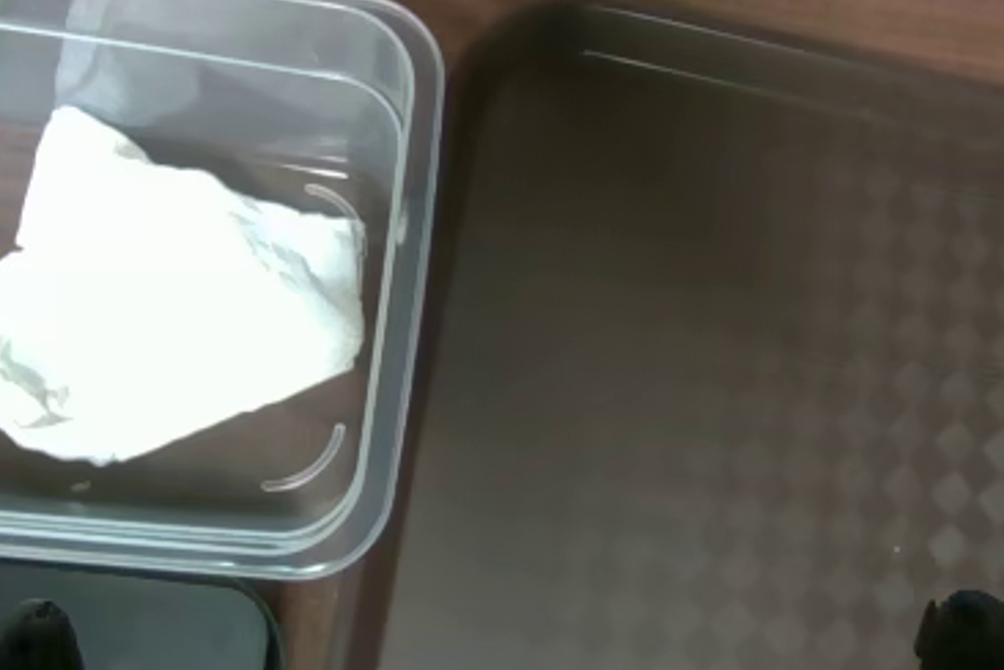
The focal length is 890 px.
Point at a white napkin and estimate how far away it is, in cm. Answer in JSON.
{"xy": [163, 314], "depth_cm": 26.7}
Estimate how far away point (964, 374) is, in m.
0.310
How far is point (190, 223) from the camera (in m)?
0.270
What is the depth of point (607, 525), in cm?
28.6
